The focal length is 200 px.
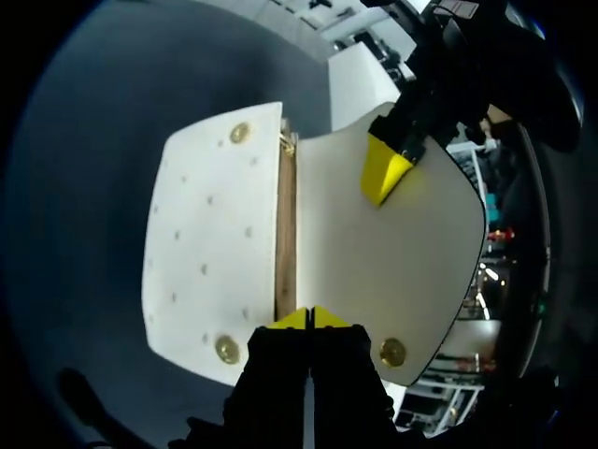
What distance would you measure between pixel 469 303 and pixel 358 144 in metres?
4.018

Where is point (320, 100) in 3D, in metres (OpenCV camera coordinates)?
(0.031, -0.336, 0.425)

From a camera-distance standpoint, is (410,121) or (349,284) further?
(349,284)

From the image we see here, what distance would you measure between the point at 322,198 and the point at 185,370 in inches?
10.82

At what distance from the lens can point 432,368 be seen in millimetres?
1907

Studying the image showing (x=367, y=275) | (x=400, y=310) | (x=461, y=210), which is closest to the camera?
(x=461, y=210)

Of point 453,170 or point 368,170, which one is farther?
point 368,170

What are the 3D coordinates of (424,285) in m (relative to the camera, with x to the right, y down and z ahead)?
(0.068, 0.031, 0.099)

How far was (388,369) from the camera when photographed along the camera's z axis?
0.329 ft

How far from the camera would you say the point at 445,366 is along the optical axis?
1812 millimetres

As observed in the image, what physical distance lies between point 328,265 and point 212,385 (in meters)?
0.258

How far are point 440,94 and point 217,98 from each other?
0.296 metres

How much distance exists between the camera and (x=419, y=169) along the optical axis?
4.11 inches

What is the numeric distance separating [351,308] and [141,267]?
222 millimetres

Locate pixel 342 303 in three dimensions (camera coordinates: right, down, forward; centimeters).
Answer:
(2.5, 5.2, 13.7)

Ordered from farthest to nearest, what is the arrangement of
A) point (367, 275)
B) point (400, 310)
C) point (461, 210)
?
point (367, 275), point (400, 310), point (461, 210)

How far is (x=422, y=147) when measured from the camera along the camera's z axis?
0.097 metres

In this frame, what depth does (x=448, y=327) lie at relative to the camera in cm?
7.8

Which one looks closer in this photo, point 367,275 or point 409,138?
point 409,138

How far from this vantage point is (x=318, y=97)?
417mm

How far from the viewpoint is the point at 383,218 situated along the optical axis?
0.126 metres

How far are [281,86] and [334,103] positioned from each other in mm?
174

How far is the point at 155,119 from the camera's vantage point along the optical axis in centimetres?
16.6
